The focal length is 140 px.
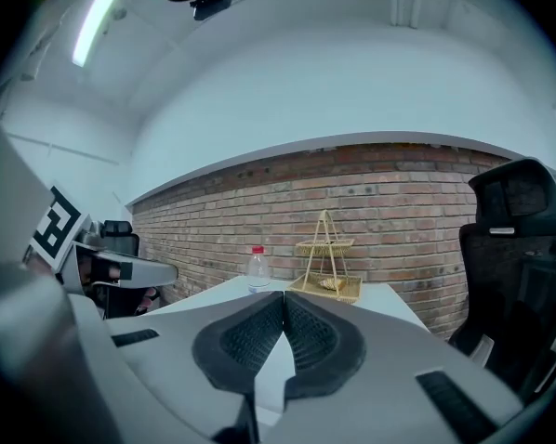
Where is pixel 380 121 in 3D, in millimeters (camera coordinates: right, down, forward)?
(445, -446, 452)

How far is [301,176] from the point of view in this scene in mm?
713

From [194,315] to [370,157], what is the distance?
2.672ft

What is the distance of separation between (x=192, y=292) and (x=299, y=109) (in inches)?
57.20

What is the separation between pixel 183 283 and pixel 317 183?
1.305 meters

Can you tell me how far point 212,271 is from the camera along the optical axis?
91.0cm

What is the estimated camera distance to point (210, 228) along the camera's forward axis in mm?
935

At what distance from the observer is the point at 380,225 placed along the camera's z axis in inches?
21.96

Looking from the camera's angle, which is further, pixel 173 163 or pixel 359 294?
pixel 173 163

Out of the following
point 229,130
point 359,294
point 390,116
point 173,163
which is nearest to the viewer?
point 359,294

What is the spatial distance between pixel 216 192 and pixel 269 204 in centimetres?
43.0

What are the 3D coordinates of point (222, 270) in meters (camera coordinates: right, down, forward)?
(-0.367, 0.322, 0.874)

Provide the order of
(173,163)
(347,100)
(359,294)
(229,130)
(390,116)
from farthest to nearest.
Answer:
1. (173,163)
2. (229,130)
3. (347,100)
4. (390,116)
5. (359,294)

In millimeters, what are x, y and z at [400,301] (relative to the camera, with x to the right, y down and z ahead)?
(425, 279, 355)

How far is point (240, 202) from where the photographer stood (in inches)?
33.45

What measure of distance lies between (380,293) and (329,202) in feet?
1.517

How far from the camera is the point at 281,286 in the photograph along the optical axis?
634 millimetres

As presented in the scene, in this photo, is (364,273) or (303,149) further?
(303,149)

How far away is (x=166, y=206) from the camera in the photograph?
120.4 centimetres

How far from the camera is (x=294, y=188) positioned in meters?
0.725

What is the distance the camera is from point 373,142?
0.536 meters

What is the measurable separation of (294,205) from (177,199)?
1.092 meters

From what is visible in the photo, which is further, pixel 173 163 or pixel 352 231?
pixel 173 163
